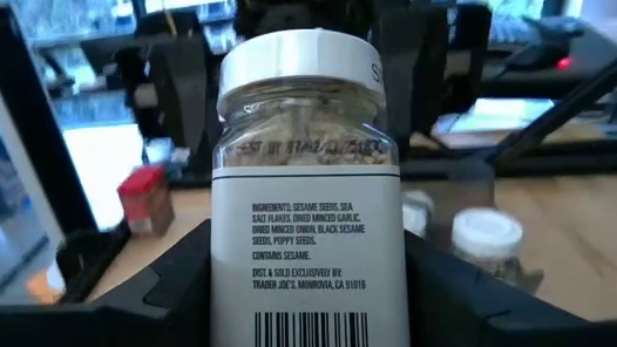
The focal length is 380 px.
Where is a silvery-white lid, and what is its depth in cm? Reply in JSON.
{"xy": [295, 53], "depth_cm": 8.6}
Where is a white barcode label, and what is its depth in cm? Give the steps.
Pixel: (311, 344)
Opposite edges: (255, 346), (368, 346)
Apparent size = 368 − 255 = 113 px
Actual size ≈ 2.3 cm
Depth = focal length × actual size / apparent size = 380 × 2.3 / 113 = 7.7 cm
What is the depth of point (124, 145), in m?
3.209
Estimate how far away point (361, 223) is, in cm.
8.0
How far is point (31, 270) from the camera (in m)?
1.942
